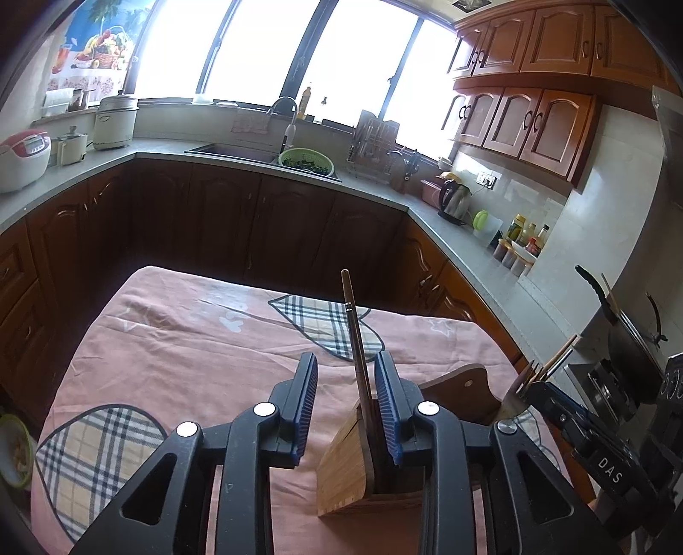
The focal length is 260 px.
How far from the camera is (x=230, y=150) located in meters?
1.31

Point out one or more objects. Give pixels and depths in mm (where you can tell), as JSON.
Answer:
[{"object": "dark chopstick", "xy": [357, 342]}, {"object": "wok", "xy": [628, 346]}, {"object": "pink cloth table", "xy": [179, 342], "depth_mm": 283}, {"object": "green colander", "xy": [306, 156], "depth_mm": 1283}, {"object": "kettle", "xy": [455, 201], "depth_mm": 1364}, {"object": "wooden utensil holder", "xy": [342, 465]}]

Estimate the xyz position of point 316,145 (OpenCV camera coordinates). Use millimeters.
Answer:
(-153, -878, 1428)

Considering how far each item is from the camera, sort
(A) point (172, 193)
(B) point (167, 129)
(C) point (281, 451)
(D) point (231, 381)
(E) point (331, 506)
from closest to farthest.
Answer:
(C) point (281, 451) < (E) point (331, 506) < (D) point (231, 381) < (A) point (172, 193) < (B) point (167, 129)

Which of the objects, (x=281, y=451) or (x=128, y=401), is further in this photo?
(x=128, y=401)

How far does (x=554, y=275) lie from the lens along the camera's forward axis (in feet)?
2.59

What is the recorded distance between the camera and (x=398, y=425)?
74 millimetres

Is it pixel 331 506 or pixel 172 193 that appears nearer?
pixel 331 506

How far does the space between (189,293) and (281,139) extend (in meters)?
1.37

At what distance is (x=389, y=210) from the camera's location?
1.22 m

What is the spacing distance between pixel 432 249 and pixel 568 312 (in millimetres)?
585

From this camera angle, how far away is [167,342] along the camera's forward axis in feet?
0.90

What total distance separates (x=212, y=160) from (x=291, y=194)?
15.01 inches

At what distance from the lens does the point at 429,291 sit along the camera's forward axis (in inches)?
38.86

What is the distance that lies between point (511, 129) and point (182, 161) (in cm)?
150.7

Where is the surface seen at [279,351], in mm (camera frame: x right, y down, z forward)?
(-78, 69, 330)

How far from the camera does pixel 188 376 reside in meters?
0.25

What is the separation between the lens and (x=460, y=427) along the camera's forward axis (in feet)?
0.22
